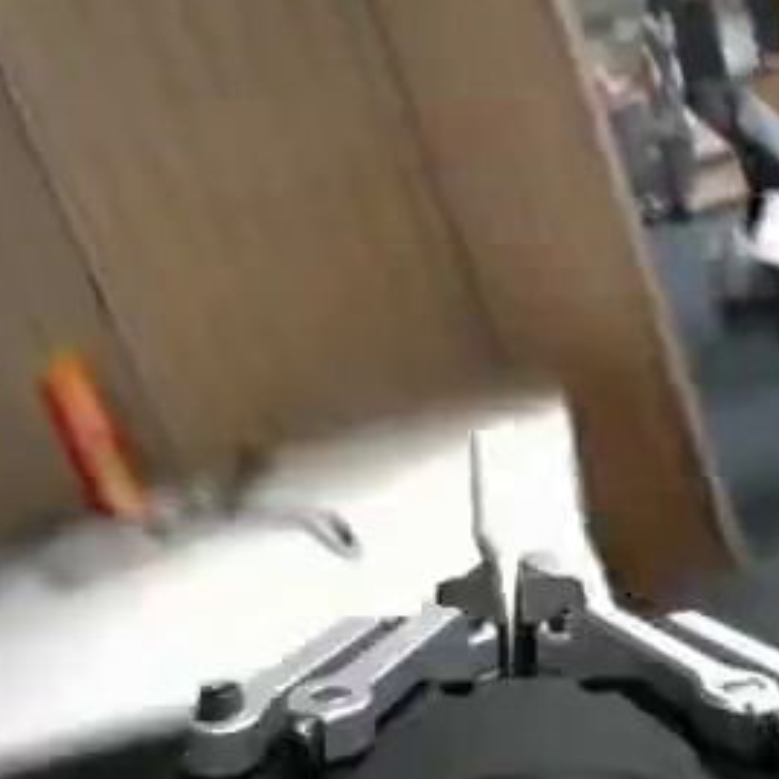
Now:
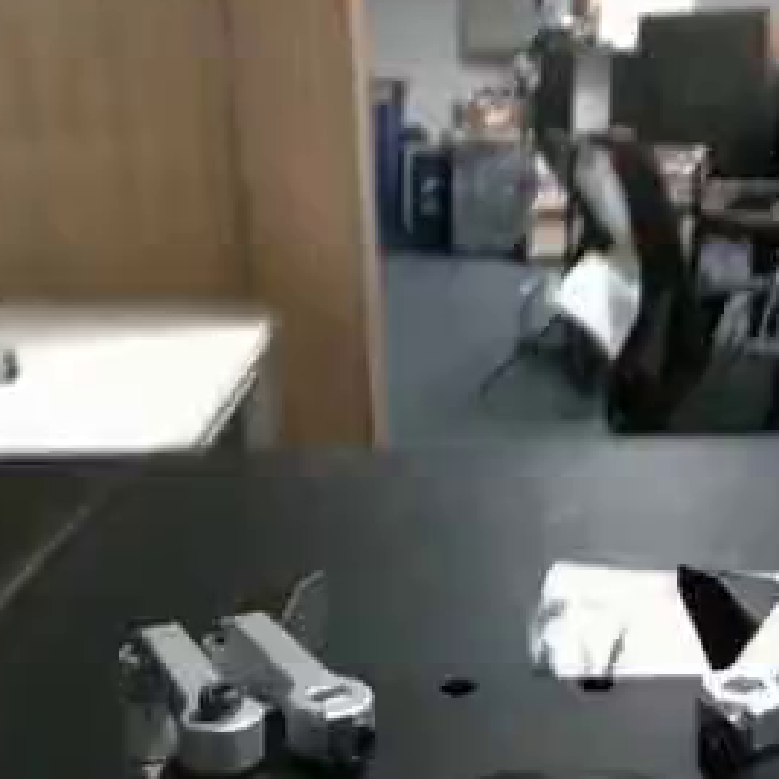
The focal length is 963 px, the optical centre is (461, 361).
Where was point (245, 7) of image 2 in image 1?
[425, 76]
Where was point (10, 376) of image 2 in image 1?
[347, 543]
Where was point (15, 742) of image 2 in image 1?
out of view
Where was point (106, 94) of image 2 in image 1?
[309, 209]
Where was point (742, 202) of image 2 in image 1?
out of view
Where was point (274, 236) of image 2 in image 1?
[521, 299]
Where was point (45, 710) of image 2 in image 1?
out of view
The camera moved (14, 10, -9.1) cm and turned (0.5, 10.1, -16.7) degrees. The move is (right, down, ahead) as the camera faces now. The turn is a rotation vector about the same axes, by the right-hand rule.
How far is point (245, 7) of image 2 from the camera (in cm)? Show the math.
Same point in image 1: (425, 76)
Lens distortion: small
With the camera's turn undone = (425, 76) rotated by (-0.5, -10.1, 16.7) degrees = (339, 58)
Disparity in x = 339 - 245 = 94 px
Pixels from centre = 339 - 461 = -122 px
Depth = (focal length · move right - pixels from centre · move ahead) / disparity = (963 · 14 - (-122) · (-9.1)) / 94 = (13482 - 1110.2) / 94 = 12371.8 / 94 = 131.6 cm
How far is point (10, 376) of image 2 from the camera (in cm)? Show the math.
Same point in image 1: (347, 543)
Lens distortion: small
With the camera's turn undone = (347, 543) rotated by (-0.5, -10.1, 16.7) degrees = (120, 492)
Disparity in y = 492 - 376 = 116 px
Pixels from centre = 492 - 361 = 131 px
Depth = (focal length · move down - pixels from centre · move ahead) / disparity = (963 · 10 - 131 · (-9.1)) / 116 = (9630 - (-1192.1)) / 116 = 10822.1 / 116 = 93.3 cm
